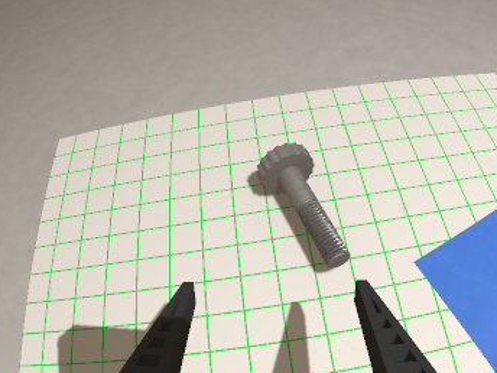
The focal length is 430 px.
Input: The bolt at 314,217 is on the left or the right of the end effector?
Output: right
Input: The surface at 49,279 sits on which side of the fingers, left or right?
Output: left
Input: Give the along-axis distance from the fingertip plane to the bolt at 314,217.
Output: 8.5cm
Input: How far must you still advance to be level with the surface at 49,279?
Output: 8.7cm
